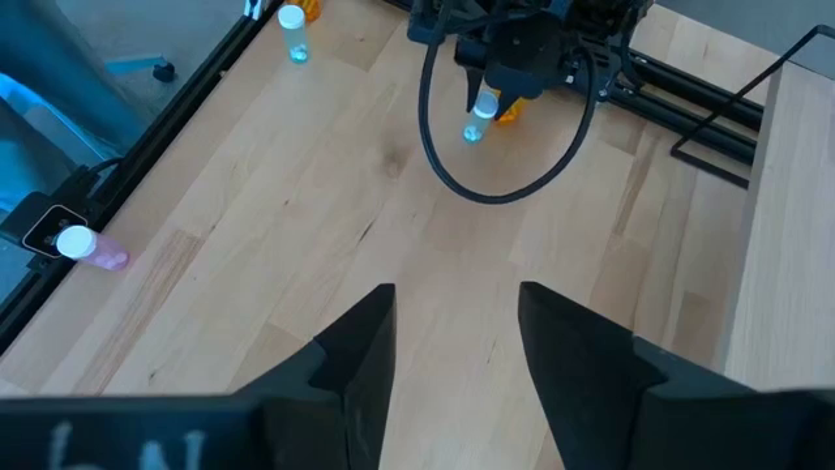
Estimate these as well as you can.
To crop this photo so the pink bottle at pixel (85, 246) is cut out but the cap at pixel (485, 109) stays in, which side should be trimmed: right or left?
left

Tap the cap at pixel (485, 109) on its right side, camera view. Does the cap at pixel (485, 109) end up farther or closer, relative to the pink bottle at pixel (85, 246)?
closer

